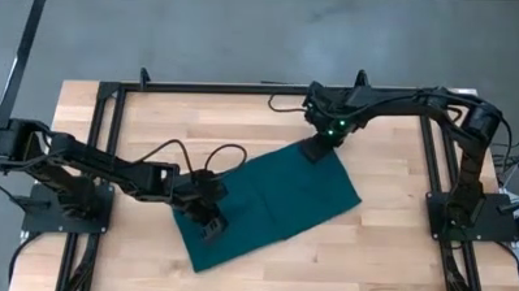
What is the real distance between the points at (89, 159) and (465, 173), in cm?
72.8
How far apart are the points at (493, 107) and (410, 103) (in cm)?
13.8
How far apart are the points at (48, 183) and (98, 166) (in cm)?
15.5
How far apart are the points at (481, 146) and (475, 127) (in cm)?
4.1
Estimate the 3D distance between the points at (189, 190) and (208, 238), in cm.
12.4
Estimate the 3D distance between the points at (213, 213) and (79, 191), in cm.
29.5
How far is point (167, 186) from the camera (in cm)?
83.5
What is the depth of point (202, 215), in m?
0.93
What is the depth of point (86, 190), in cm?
90.7
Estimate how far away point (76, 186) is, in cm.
89.2
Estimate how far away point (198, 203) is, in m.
0.91
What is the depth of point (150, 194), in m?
0.82
